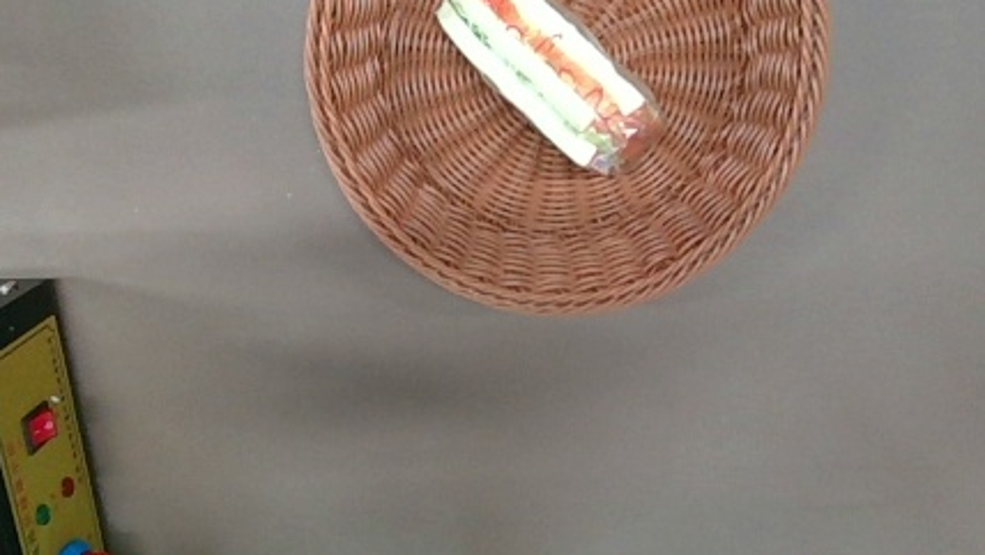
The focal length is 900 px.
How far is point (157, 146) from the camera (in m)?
0.581
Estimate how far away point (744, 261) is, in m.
0.594
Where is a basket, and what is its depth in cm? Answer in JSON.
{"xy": [410, 162], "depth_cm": 56.3}
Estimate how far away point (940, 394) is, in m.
0.624
